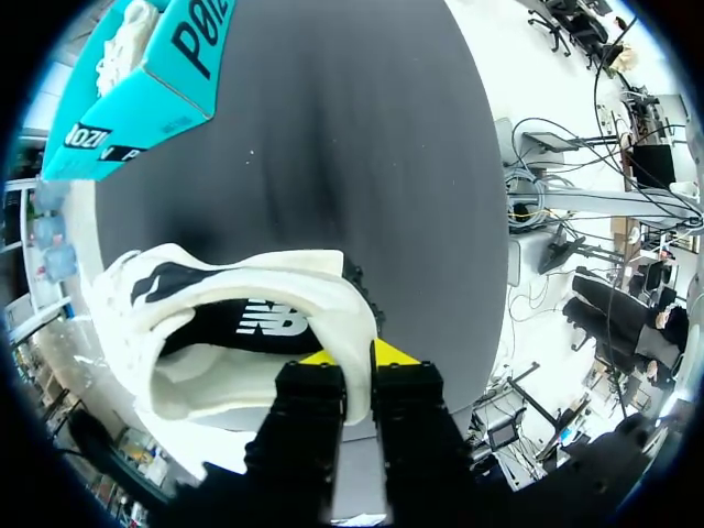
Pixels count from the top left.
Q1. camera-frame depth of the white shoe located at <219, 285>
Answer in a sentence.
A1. The camera sees the white shoe located at <219, 285> at a depth of 10.1 centimeters.

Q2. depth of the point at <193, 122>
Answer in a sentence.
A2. The camera sees the point at <193, 122> at a depth of 20.1 centimeters.

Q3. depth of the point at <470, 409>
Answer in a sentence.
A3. The camera sees the point at <470, 409> at a depth of 39.1 centimeters.

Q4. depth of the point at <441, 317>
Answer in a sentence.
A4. The camera sees the point at <441, 317> at a depth of 32.0 centimeters.

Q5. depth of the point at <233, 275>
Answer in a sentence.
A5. The camera sees the point at <233, 275> at a depth of 10.8 centimeters.

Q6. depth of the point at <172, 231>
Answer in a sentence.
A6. The camera sees the point at <172, 231> at a depth of 24.2 centimeters.

